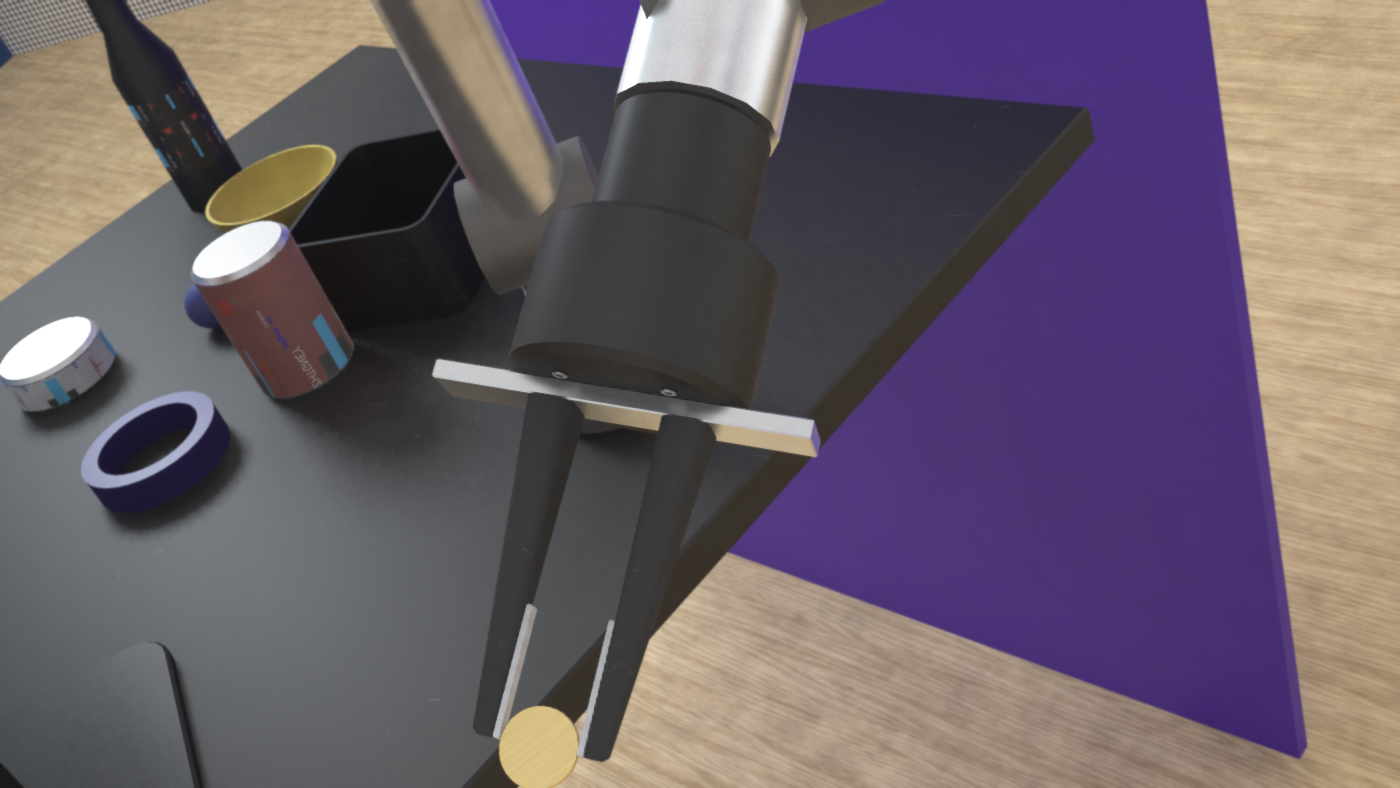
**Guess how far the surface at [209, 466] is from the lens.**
106.4 cm.

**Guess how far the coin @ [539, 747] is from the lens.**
43.8 cm.

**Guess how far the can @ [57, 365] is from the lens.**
119.2 cm.

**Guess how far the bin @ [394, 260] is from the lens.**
110.0 cm.

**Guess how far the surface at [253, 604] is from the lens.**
93.1 cm.

